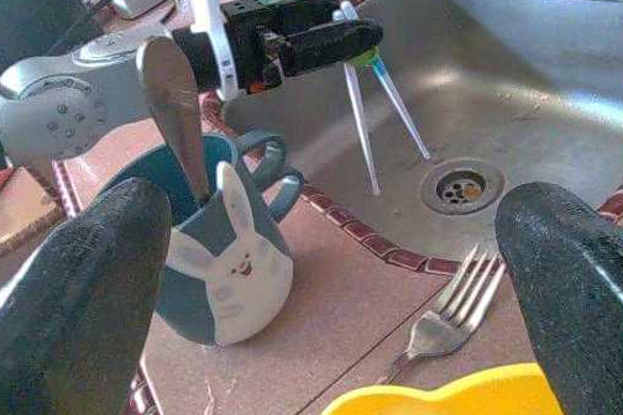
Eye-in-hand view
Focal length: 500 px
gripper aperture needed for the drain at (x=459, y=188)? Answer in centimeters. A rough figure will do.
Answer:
8
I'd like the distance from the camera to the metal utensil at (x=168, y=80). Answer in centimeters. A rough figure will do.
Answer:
17
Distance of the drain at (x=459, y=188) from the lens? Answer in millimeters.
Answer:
530
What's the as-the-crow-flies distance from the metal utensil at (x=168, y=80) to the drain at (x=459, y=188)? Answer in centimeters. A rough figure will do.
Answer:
42
